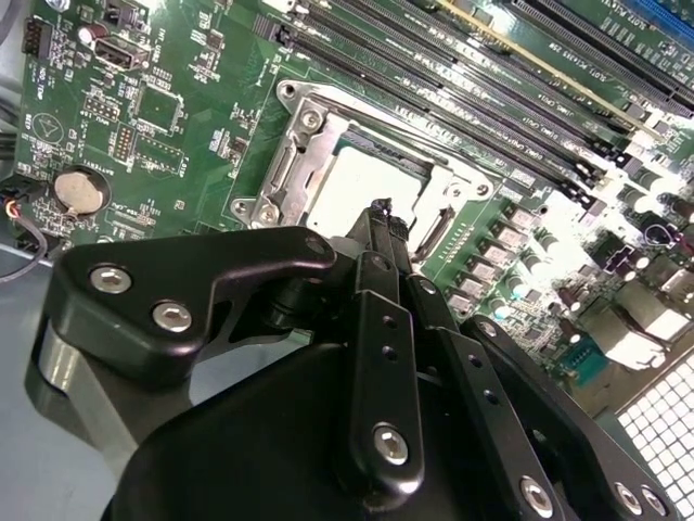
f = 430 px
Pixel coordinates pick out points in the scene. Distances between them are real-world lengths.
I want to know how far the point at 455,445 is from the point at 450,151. 0.132 m
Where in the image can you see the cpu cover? 291,163
